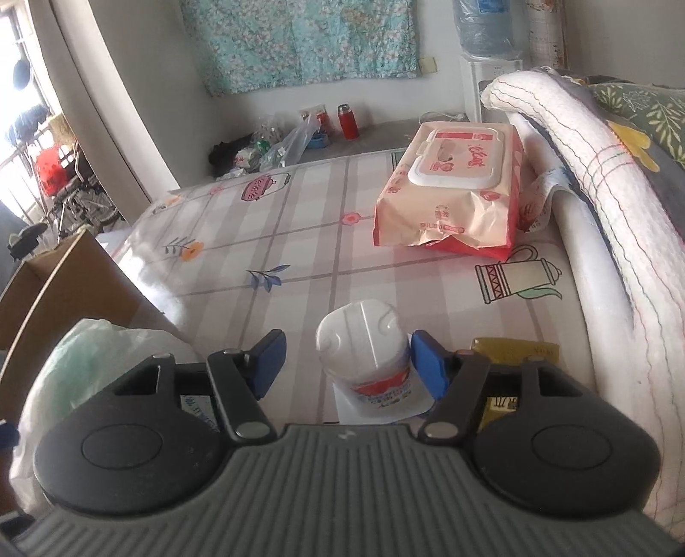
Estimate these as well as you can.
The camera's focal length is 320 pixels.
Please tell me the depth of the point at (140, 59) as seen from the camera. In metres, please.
1.117 metres
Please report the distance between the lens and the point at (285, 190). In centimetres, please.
40.4 centimetres
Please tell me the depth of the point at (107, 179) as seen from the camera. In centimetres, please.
130.0 centimetres
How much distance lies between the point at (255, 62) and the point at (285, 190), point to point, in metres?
1.525 metres
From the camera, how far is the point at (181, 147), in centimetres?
149.3 centimetres
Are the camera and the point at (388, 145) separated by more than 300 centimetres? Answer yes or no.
no
